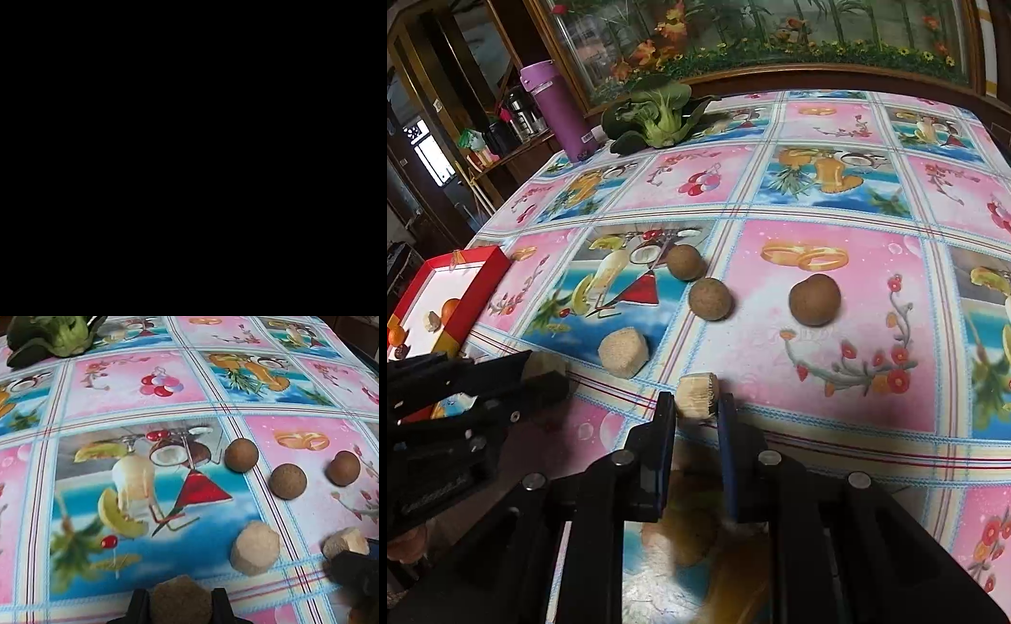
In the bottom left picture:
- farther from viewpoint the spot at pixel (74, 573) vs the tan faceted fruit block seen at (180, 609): The spot at pixel (74, 573).
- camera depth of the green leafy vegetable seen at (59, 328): 26.3 centimeters.
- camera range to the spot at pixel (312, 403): 25.5 centimeters.
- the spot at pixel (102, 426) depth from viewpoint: 20.2 centimeters.
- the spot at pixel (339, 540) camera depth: 12.8 centimeters.
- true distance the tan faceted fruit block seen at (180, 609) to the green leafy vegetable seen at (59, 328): 31.1 centimeters.
